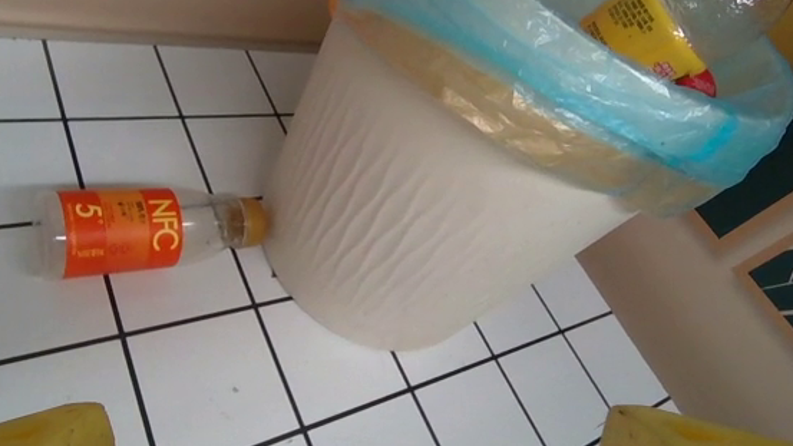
If the gold cap near (254,221) started tipping sideways toward the yellow-labelled bottle near (646,30), which side of the gold cap near (254,221), left or right as the camera sees it, would need a brace?
Answer:
right
Sweeping your gaze from the left side of the picture, which of the yellow-labelled bottle near (646,30) or the gold cap near (254,221) would you notice later?
Answer:
the yellow-labelled bottle
If a gradient fades the image to black at its bottom edge, which of the yellow-labelled bottle near (646,30) or the gold cap near (254,221) would be dimmed more?
Answer:
the gold cap
